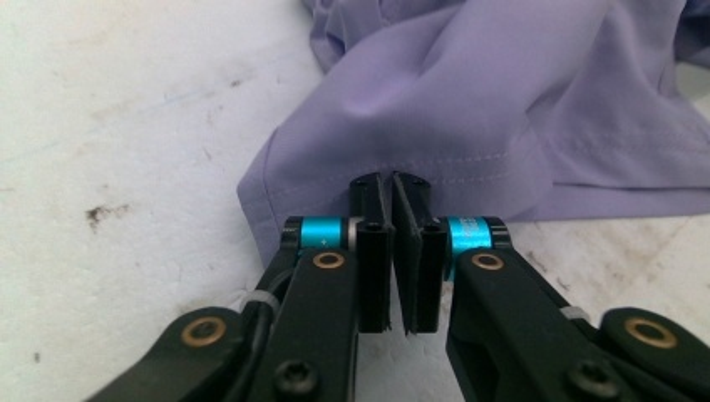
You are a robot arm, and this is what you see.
<question>Checking: how far is pixel x=637, y=305 from pixel x=208, y=235? Measure in cm.</question>
<answer>~13.9 centimetres</answer>
<question>What is the depth value of pixel x=591, y=258? Measure in cm.</question>
<answer>~12.1 centimetres</answer>
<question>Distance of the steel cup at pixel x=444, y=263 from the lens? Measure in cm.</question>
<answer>can't see any steel cup</answer>
<question>Please report the distance between the lens and the stitched hem at pixel x=469, y=163. Measure in cm.</question>
<answer>~9.6 centimetres</answer>
